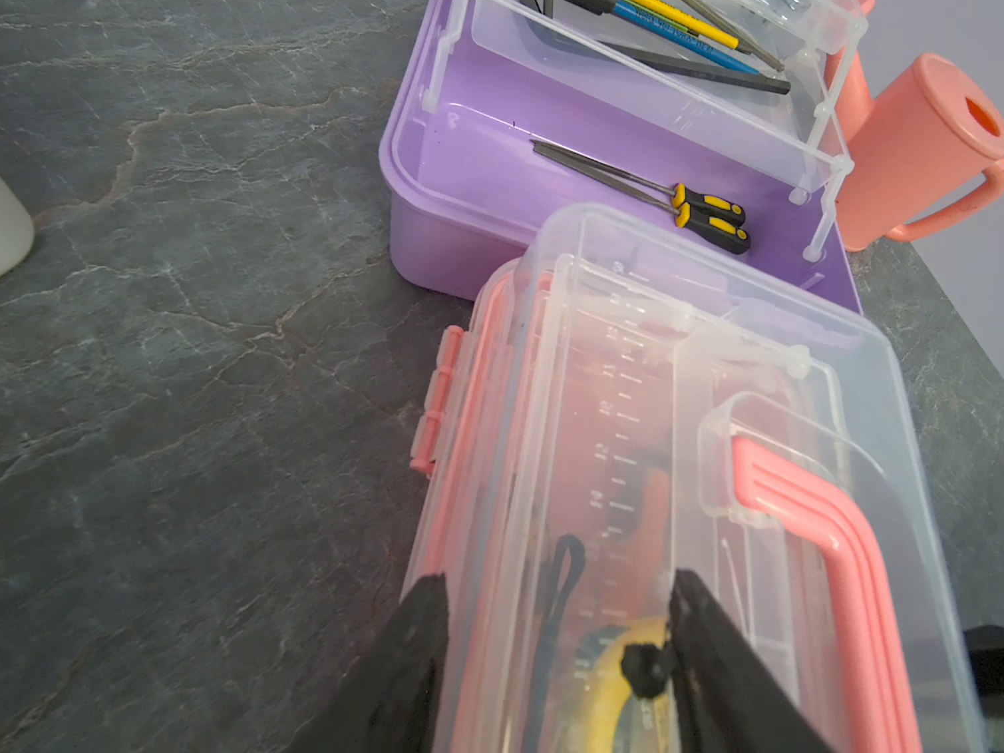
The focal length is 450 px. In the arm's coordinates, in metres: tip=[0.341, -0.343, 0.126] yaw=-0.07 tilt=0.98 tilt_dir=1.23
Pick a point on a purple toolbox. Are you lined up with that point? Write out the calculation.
Purple toolbox: at (468, 182)
Where the gripper would land if lowered vertically: (532, 599)
Error right in the image ≈ -0.006 m
Error up in the image ≈ 0.215 m
Image right, in the arm's axes = (cos(yaw), sin(yaw)) = (cos(-0.07), sin(-0.07)) = (0.998, -0.070)
Image up, in the arm's axes = (-sin(yaw), cos(yaw)) = (0.070, 0.998)
Move = error right × image right + error up × image up = -0.006 × (0.998, -0.070) + 0.215 × (0.070, 0.998) = (0.009, 0.215) m
Goal = tip + move = (0.341, -0.343) + (0.009, 0.215) = (0.350, -0.128) m
Distance to move = √(0.009² + 0.215²) = 0.215 m
Lined up (within 0.02 m)? 0.215 ≥ 0.02, so no
